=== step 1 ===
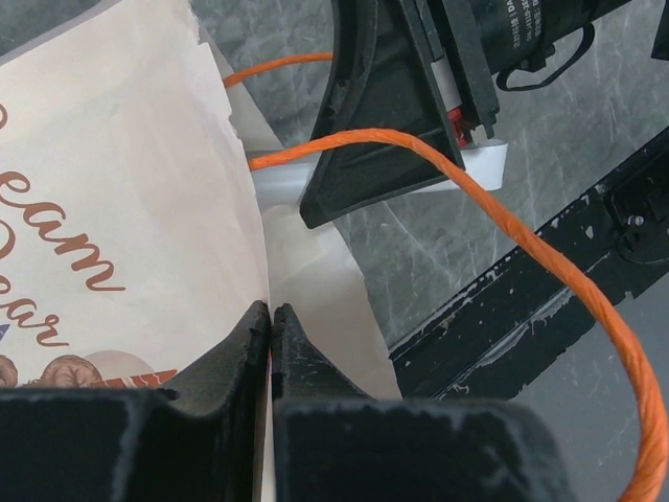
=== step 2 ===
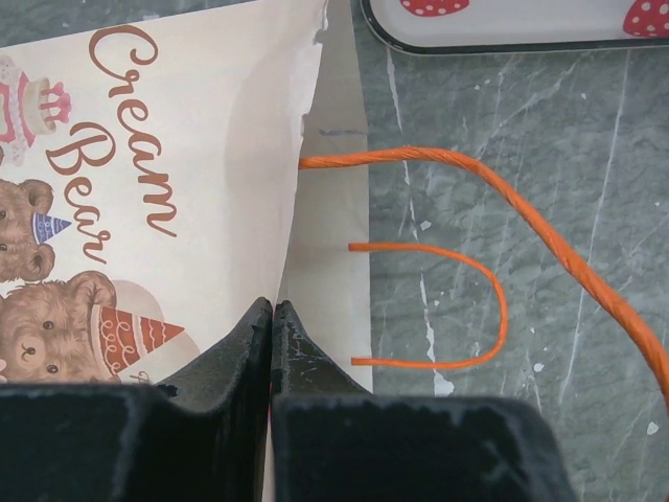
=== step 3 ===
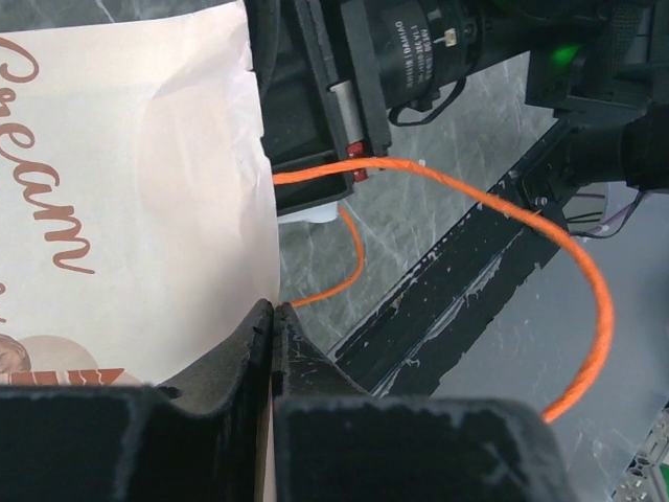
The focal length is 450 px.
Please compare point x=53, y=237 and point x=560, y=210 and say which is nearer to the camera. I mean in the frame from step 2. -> Point x=53, y=237
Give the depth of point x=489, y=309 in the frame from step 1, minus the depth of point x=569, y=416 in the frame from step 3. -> -18.3 centimeters
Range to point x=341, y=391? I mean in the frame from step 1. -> 7.7 centimeters
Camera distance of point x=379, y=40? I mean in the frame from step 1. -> 18.8 centimeters
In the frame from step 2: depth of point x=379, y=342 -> 34.3 centimeters
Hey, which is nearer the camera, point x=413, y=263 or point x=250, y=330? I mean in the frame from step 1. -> Point x=250, y=330
